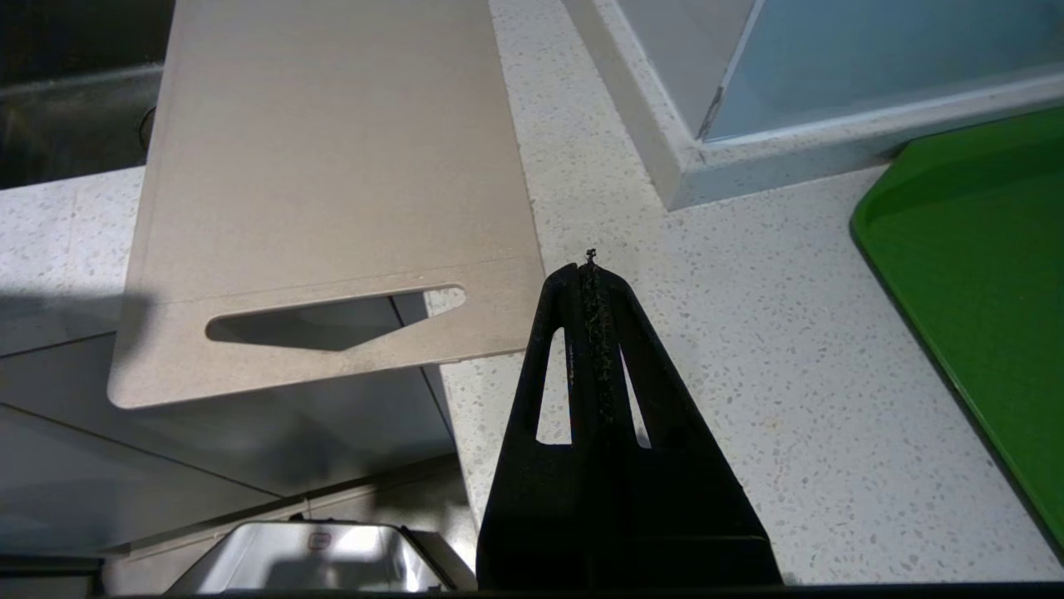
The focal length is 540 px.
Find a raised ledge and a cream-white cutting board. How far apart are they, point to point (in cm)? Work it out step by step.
Raised ledge: pixel (657, 141), depth ≈ 34.7 cm
Cream-white cutting board: pixel (333, 166), depth ≈ 35.4 cm
Gap across the image ≈ 21.4 cm
Depth gap = 35.4 - 34.7 = 0.7 cm
Distance = √(gap across the image² + depth gap²) = √(21.4² + 0.7²) = 21.4 cm
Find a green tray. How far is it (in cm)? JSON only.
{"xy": [972, 274], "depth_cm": 34.6}
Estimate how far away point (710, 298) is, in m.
0.331
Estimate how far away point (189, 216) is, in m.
0.332
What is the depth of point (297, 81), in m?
0.386
